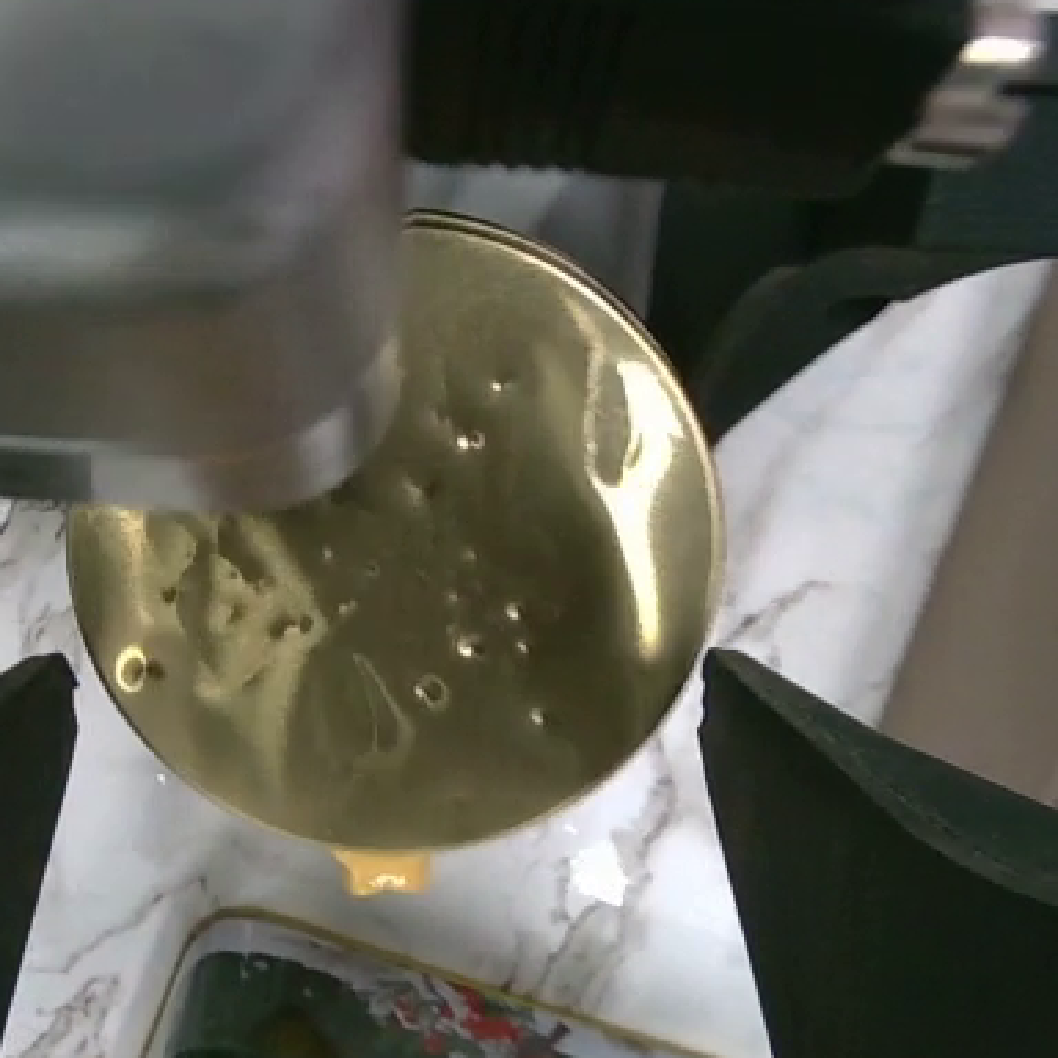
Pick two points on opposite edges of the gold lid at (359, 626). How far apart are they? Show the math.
Physical span ≈ 8.1 cm
Edge pixels: (185, 778), (666, 361)
Apparent span = √((666 − 185)² + (778 − 361)²) = 637 px
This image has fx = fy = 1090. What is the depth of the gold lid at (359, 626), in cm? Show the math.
Depth = focal length × physical span / apparent span = 1090 × 8.1 / 637 = 13.9 cm
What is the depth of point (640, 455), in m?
0.13
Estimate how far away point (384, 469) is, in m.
0.13
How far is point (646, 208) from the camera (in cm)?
19.1
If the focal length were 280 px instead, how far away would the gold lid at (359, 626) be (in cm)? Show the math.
Depth = focal length × physical span / apparent span = 280 × 8.1 / 637 = 3.6 cm
